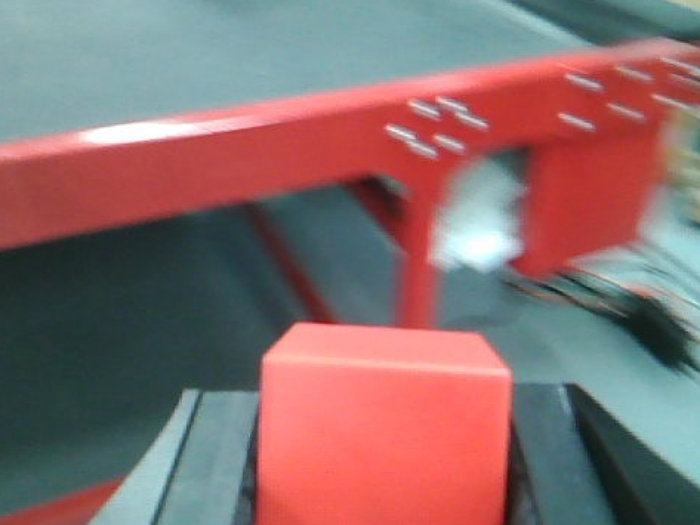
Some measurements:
<question>Checking: how far is the spot at pixel (104, 398) from my camera right now?
[1] 80.9 centimetres
[2] 45.4 centimetres
[3] 144.0 centimetres</question>
<answer>[3]</answer>
<question>Between the magnetic block seen at (384, 460) and the spot at pixel (249, 161), what's the distance?
[1] 147.2 centimetres
[2] 309.9 centimetres
[3] 33.2 centimetres
[4] 69.9 centimetres</question>
<answer>[4]</answer>
<question>How far does the magnetic block seen at (384, 460) lie from the point of view of this shot?
[1] 17.1 centimetres
[2] 6.1 centimetres
[3] 10.2 centimetres</question>
<answer>[3]</answer>
